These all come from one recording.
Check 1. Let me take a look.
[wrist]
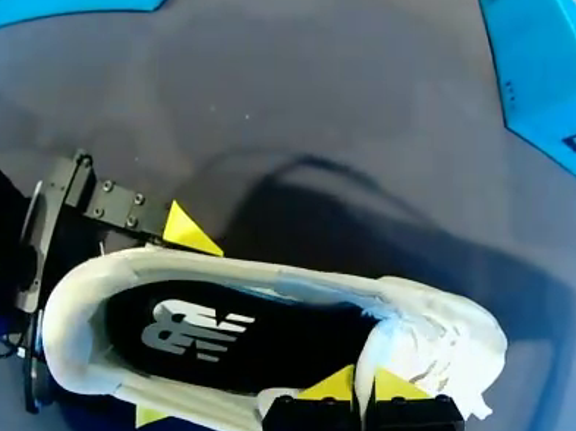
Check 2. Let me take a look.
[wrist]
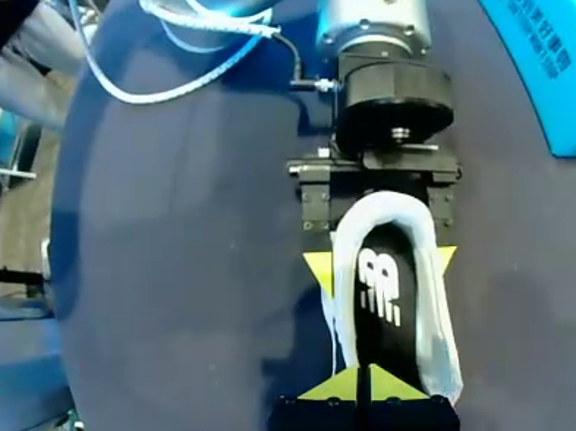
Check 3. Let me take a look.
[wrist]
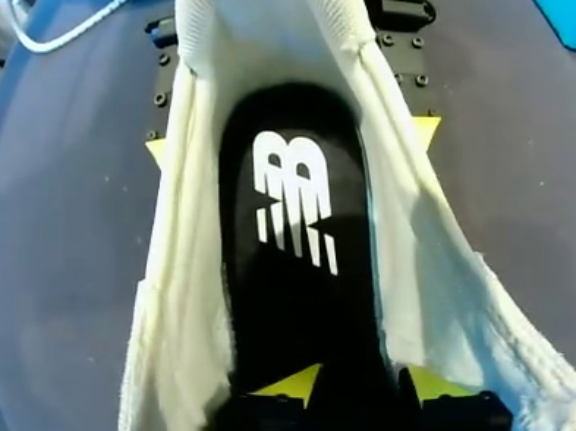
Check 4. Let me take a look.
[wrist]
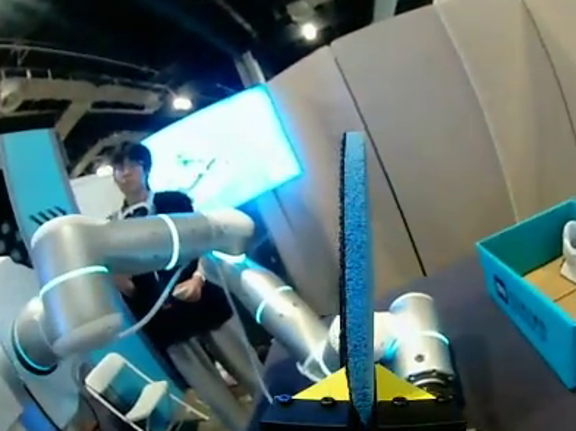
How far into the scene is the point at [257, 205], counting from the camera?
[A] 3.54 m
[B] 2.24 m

[B]

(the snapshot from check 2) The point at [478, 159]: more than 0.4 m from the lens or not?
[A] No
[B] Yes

[A]

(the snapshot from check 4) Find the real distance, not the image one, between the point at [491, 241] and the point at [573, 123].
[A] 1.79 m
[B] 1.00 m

[A]

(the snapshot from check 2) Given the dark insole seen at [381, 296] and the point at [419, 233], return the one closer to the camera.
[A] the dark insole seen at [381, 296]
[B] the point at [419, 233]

[B]

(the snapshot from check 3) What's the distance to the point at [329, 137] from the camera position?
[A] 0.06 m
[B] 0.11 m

[B]

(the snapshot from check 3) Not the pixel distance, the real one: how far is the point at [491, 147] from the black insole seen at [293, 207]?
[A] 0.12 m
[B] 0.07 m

[A]

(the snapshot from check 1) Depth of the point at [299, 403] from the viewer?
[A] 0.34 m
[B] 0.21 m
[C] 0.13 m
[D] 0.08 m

[D]

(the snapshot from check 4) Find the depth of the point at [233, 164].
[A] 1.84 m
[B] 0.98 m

[A]

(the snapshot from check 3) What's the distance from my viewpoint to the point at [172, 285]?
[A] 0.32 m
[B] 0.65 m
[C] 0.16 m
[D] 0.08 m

[D]

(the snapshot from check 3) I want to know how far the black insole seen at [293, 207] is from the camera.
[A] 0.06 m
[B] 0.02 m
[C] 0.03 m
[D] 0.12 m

[D]

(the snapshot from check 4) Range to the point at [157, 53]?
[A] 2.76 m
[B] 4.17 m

[B]

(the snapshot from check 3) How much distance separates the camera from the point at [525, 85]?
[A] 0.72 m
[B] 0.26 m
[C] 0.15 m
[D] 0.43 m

[C]

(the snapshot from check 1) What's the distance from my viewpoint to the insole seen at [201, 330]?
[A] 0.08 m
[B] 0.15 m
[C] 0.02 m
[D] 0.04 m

[B]

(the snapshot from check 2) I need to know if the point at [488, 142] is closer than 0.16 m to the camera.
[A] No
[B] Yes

[A]

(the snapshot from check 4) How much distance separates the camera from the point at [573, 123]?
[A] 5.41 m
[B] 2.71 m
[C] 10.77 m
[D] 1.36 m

[D]

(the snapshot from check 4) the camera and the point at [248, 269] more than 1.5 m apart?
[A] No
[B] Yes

[A]

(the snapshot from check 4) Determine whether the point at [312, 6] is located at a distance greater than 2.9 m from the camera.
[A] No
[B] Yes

[B]

